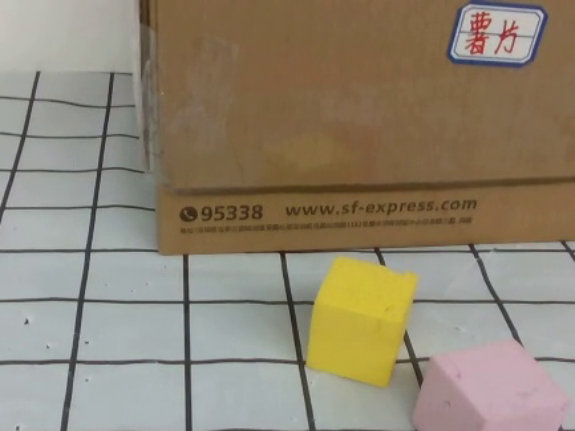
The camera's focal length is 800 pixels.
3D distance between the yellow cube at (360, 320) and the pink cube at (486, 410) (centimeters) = 5.9
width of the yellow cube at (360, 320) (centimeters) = 3.6
